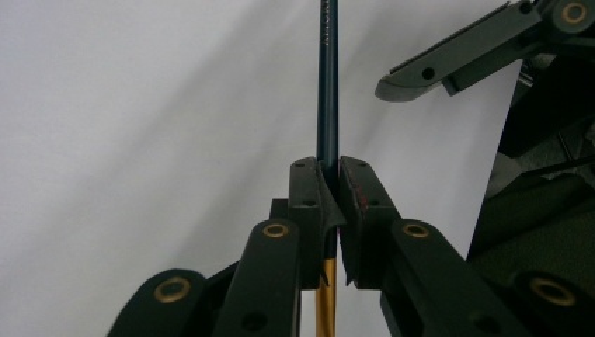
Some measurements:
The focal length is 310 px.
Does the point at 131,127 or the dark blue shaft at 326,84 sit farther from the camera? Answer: The point at 131,127.
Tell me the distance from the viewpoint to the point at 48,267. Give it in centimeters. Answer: 14.4 cm.
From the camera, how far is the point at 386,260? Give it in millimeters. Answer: 66 mm.
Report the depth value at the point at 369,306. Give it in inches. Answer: 6.5 in.
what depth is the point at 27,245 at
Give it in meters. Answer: 0.145 m.
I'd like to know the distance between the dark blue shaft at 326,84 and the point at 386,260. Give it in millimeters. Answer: 54 mm.
